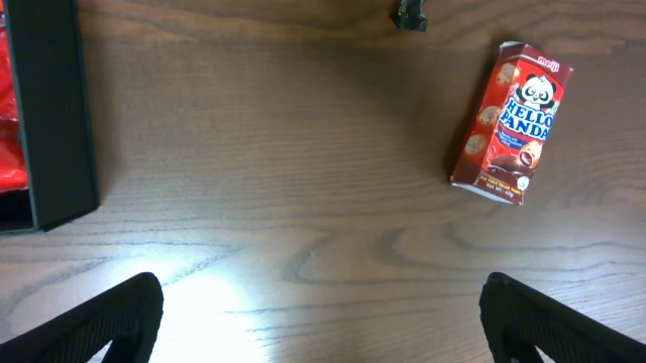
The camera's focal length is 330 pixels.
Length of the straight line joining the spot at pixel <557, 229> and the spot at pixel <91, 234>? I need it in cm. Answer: 48.6 centimetres.
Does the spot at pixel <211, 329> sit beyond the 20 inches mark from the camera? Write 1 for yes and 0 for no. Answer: 0
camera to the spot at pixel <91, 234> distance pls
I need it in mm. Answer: 267 millimetres.
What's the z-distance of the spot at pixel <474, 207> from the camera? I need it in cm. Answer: 35.5 centimetres.
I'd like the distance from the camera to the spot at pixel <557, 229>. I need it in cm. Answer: 38.6 centimetres.
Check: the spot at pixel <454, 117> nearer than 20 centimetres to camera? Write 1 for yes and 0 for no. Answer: 0
